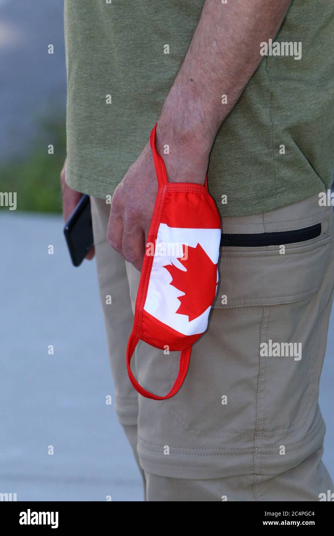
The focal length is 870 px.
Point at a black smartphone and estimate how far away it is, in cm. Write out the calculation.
Position in the image: (80, 231)
Edges: (75, 266), (85, 194)
Size in the image = sqrt((85 - 75)**2 + (266 - 194)**2) = 73 px
Physical size ~ 11.1 cm
Distance = focal length * physical size / size in the image = 870 * 11.1 / 73 = 132.3 cm
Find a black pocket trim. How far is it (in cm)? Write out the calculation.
Position in the image: (269, 237)
Edges: (220, 243), (320, 233)
Size in the image = sqrt((320 - 220)**2 + (243 - 233)**2) = 100 px
Physical size ~ 11.2 cm
Distance = focal length * physical size / size in the image = 870 * 11.2 / 100 = 97.4 cm
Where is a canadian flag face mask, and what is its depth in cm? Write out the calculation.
Position in the image: (176, 270)
Edges: (154, 127), (161, 399)
Size in the image = sqrt((161 - 154)**2 + (399 - 127)**2) = 272 px
Physical size ~ 28.9 cm
Distance = focal length * physical size / size in the image = 870 * 28.9 / 272 = 92.4 cm
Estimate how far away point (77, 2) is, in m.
1.03
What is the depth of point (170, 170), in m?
0.92
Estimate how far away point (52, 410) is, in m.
1.75
